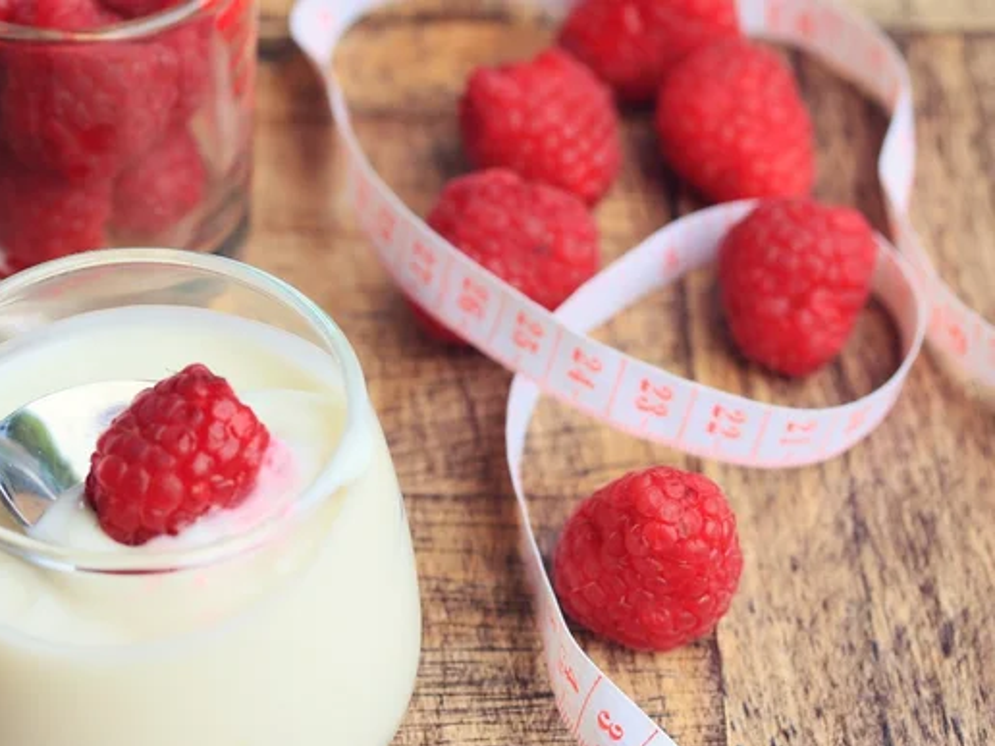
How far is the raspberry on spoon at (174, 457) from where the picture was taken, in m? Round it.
0.26 metres

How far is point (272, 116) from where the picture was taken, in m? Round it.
0.40 metres

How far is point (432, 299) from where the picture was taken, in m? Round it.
0.36 metres

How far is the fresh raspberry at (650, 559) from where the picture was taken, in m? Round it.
0.31 metres

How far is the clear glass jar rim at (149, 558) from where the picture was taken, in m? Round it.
0.25 metres

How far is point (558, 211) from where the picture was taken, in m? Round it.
0.36 metres

